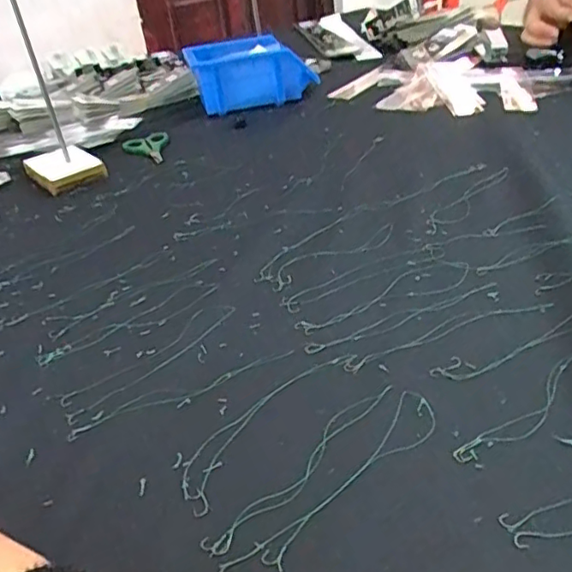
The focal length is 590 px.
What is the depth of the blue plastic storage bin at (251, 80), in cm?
90.7
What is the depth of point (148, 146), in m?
0.76
